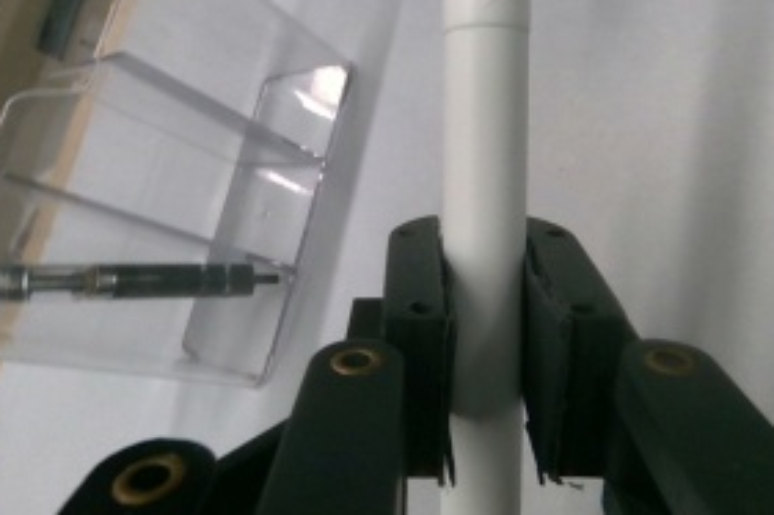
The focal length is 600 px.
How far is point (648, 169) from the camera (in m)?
0.148
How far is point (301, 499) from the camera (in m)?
0.050
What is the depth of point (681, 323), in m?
0.133
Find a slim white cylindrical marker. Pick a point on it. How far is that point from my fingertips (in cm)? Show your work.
Where the fingertips would meet: pixel (465, 274), depth ≈ 11.4 cm
Slim white cylindrical marker: pixel (488, 442), depth ≈ 8.0 cm
Ahead = object depth - fingertip depth = 8.0 - 11.4 = -3.4 cm
Right of the fingertips ≈ 0.0 cm
Down from the fingertips ≈ 2.0 cm
Total distance = sqrt(ahead^2 + right^2 + down^2) = sqrt((-3.4)^2 + 0.0^2 + 2.0^2) = 3.9 cm
